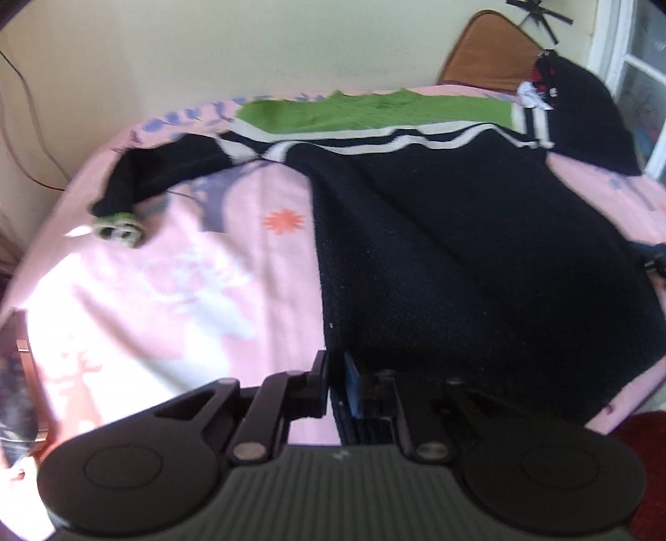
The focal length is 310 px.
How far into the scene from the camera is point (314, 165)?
0.268 metres

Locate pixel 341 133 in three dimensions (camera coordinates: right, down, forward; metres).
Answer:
(-0.001, -0.182, 0.339)

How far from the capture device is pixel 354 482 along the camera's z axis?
5.1cm

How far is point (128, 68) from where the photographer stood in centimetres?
33.6

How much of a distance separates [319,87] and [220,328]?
19.53 inches

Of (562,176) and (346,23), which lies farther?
(346,23)

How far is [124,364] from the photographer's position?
166 millimetres

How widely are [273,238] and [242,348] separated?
95mm

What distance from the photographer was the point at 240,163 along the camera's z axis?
0.312 m

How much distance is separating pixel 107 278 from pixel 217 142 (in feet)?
0.676

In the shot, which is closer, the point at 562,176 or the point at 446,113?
the point at 562,176

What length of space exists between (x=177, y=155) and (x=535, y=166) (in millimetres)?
412

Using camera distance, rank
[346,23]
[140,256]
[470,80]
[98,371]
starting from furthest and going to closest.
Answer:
[470,80], [346,23], [140,256], [98,371]

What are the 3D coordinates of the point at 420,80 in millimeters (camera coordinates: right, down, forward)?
(157, -414, 511)

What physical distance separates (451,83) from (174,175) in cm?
55.1

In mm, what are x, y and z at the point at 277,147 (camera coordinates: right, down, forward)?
(-70, -150, 307)

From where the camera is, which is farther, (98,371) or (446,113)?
(446,113)

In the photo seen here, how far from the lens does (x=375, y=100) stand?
42.4 centimetres

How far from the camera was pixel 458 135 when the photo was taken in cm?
31.6

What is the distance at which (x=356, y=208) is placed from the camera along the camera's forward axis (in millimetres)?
217

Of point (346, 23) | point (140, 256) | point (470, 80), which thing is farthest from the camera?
point (470, 80)

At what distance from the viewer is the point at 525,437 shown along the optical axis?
59mm

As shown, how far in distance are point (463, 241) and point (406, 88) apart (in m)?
0.481
